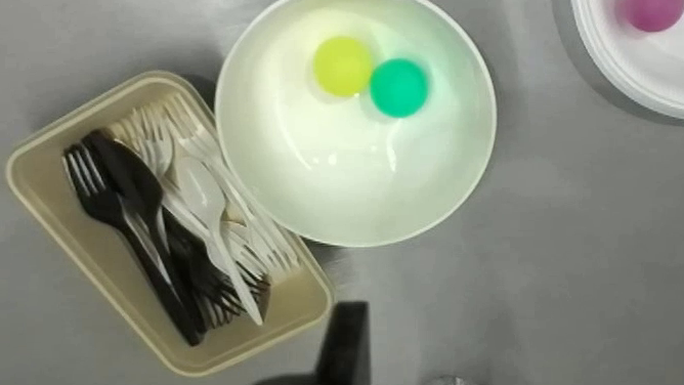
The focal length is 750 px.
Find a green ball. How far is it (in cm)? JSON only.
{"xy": [399, 87], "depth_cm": 49.8}
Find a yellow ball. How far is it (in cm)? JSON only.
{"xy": [343, 65], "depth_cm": 49.4}
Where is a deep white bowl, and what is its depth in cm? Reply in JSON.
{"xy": [358, 208], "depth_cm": 53.5}
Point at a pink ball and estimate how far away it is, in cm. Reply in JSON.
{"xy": [652, 2], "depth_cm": 48.6}
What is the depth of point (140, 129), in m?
0.542
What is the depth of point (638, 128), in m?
0.564
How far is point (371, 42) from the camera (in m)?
0.508
